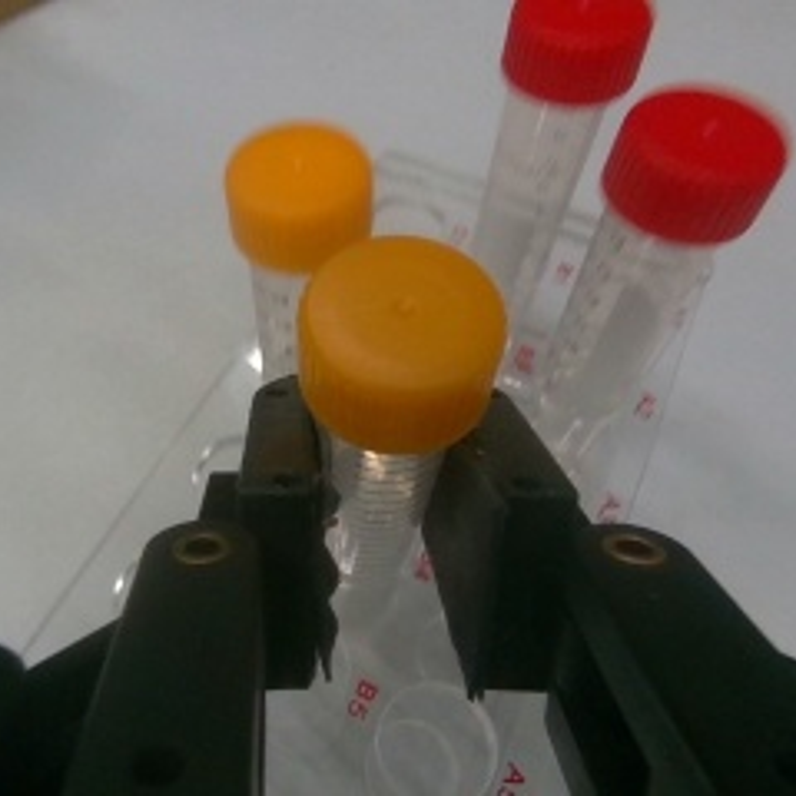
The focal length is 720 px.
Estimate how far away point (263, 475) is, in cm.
7.7
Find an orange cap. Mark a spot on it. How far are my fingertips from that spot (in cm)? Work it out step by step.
Where the fingertips would meet: at (361, 439), depth ≈ 11.2 cm
Orange cap: at (399, 303), depth ≈ 5.8 cm
Forward = object depth - fingertip depth = 5.8 - 11.2 = -5.4 cm
Right of the fingertips ≈ -0.1 cm
Down from the fingertips ≈ -1.4 cm
Total distance = sqrt(forward^2 + right^2 + down^2) = sqrt((-5.4)^2 + (-0.1)^2 + (-1.4)^2) = 5.6 cm
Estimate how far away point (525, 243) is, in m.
0.141
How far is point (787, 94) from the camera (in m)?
0.292
